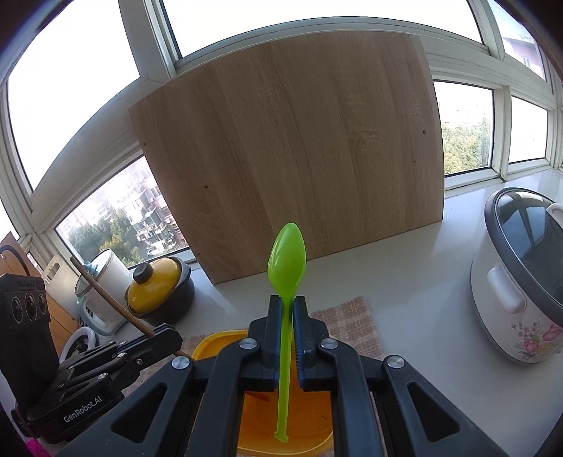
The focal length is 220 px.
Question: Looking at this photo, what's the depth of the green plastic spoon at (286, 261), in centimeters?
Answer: 11.5 cm

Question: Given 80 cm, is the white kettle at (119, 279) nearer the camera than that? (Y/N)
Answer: Y

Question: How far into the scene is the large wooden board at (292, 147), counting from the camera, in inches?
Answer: 12.6 in

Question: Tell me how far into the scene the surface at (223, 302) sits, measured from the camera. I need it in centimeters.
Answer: 41.4 cm

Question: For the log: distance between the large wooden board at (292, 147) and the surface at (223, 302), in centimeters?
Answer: 31.8 cm

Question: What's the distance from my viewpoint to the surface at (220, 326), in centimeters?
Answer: 37.1 cm

